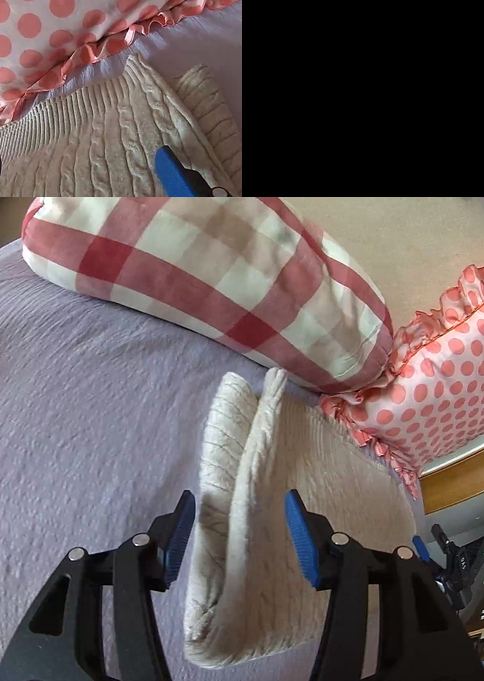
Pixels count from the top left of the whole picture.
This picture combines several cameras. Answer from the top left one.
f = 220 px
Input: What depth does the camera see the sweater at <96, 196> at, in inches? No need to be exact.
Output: Estimated at 5 in.
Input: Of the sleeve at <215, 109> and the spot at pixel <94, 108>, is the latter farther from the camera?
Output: yes
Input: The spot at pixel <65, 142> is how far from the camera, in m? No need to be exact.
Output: Estimated at 0.20 m.
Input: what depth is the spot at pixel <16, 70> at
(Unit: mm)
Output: That's 244 mm.
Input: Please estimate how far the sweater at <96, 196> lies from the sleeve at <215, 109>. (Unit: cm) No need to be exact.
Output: Around 10 cm.
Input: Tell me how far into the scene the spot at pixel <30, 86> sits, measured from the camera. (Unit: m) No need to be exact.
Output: I'd say 0.28 m.
